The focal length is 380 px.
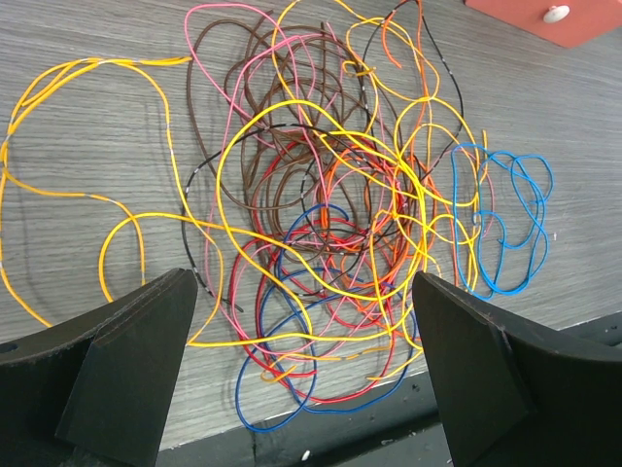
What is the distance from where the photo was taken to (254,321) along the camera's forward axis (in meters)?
0.237

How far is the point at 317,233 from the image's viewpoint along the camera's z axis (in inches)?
9.27

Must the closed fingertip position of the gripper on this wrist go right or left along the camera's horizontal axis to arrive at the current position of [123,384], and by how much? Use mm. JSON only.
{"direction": "left", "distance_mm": 43}

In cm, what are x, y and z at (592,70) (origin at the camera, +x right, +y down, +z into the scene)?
(34.8, -20.4, 46.8)

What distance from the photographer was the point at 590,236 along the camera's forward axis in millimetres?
430

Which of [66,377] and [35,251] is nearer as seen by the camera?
[66,377]

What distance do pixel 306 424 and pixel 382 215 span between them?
15.8cm

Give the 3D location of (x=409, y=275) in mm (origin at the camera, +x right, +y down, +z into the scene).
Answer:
(72, 29, 280)

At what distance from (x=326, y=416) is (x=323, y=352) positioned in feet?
0.169

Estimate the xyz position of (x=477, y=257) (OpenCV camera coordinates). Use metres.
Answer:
(0.147, 0.019, 0.336)

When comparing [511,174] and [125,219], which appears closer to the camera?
[125,219]

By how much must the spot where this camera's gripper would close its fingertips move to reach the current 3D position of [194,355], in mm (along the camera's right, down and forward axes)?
(-64, 51, 69)

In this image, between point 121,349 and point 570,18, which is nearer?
point 121,349

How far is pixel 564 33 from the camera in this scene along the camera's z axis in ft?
1.353

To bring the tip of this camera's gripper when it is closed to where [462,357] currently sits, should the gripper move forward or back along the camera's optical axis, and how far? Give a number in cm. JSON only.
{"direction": "back", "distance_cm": 4.6}

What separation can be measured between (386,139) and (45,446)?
0.279 meters

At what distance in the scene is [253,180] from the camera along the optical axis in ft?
0.795

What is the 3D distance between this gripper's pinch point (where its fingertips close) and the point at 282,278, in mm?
93

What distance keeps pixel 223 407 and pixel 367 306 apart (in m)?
0.113

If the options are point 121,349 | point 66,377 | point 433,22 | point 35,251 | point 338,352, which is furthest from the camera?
point 433,22

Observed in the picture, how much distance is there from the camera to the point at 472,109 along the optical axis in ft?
1.159

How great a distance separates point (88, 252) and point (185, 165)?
0.233 ft

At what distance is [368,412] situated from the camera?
290mm

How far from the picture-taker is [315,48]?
276mm

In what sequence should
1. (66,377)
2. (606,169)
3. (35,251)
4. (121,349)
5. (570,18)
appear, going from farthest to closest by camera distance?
(606,169)
(570,18)
(35,251)
(121,349)
(66,377)

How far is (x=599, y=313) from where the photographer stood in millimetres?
425

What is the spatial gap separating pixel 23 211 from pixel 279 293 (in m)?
0.144
